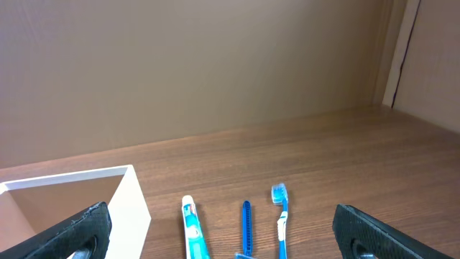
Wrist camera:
Q: What lateral correction lines the TCP up with the box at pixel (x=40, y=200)? I need it in inches. Roughly is fine.
A: left 11 in
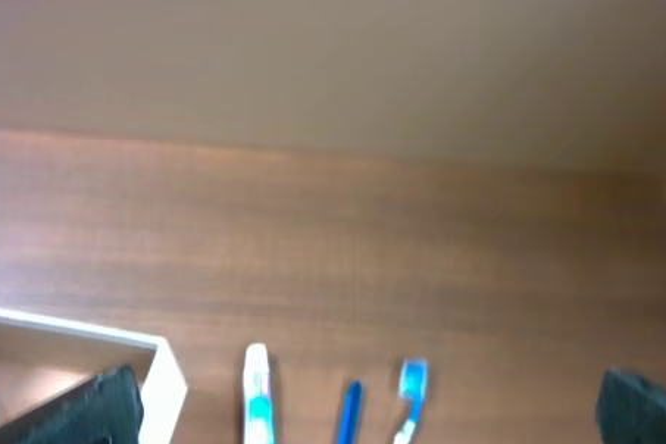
Q: What lateral correction lines the TCP up with the box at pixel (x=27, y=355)? I need it in inches. Roughly is fine.
A: left 12 in
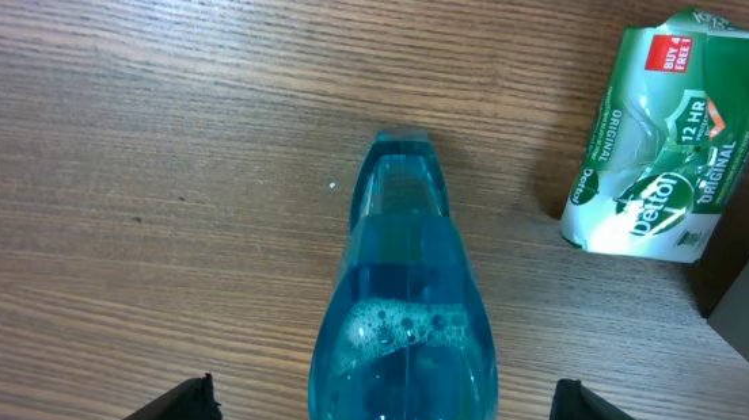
Q: What lateral correction lines the TCP up with the packet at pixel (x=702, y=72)? I need it in inches. Roughly is fine.
A: right 4 in
